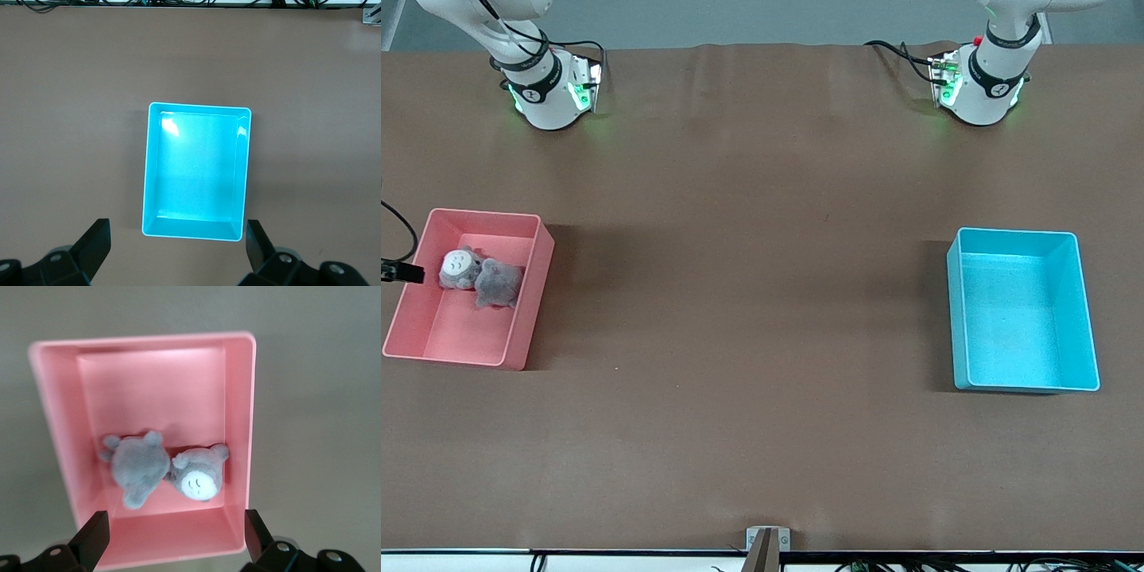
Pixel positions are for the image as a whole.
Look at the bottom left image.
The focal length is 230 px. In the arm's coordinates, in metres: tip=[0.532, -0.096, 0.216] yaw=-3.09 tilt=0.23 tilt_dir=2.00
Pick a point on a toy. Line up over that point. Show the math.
Toy: at (199, 477)
Going straight down, the gripper lands at: (171, 422)
Gap right in the picture ≈ 0.036 m
Gap up in the picture ≈ -0.061 m
Picture right, in the arm's axes = (cos(yaw), sin(yaw)) = (cos(-3.09), sin(-3.09)) = (-0.999, -0.052)
Picture up, in the arm's axes = (-sin(yaw), cos(yaw)) = (0.052, -0.999)
Move = gap right * picture right + gap up * picture up = 0.036 * (-0.999, -0.052) + (-0.061) * (0.052, -0.999) = (-0.039, 0.059) m
New position = tip + move = (0.532, -0.096) + (-0.039, 0.059) = (0.493, -0.037) m
Length of the move = sqrt((-0.039)^2 + 0.059^2) = 0.071 m
Already lined up (within 0.02 m)? 0.071 >= 0.02, so no
